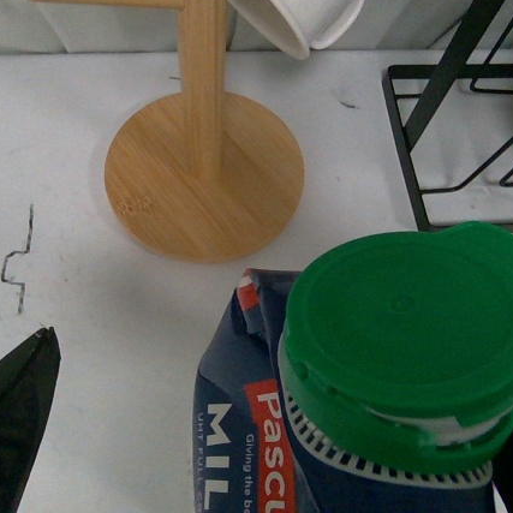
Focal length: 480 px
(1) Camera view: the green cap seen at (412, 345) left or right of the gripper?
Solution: right
